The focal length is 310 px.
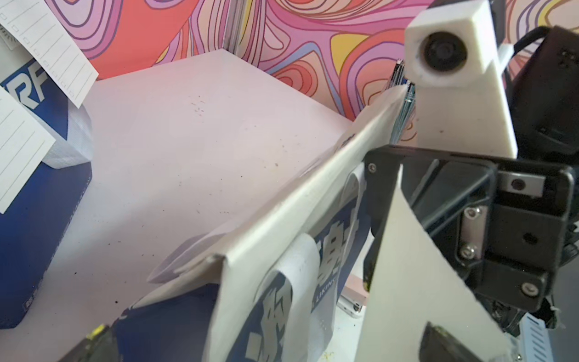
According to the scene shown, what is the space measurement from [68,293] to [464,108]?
0.382 m

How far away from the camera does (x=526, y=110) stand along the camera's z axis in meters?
0.223

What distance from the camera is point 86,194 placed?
396mm

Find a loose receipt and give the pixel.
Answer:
(410, 279)

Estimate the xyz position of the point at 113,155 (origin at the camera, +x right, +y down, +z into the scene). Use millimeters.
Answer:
(-276, -38, 461)

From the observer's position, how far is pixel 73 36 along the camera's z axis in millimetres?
518

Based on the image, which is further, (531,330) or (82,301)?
(531,330)

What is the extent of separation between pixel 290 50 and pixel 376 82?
24.9 cm

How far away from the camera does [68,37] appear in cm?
29.1

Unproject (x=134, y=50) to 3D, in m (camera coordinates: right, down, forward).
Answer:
(-0.342, -0.269, 0.645)

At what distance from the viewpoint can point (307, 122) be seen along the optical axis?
2.402 ft

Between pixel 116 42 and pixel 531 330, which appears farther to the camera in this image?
pixel 116 42

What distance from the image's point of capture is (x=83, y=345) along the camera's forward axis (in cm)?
8.0

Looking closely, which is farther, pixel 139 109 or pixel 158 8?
pixel 158 8

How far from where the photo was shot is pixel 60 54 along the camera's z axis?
0.271 metres

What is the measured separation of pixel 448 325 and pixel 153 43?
0.761m

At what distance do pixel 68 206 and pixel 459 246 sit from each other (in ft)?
1.222

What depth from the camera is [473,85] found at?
0.167 meters
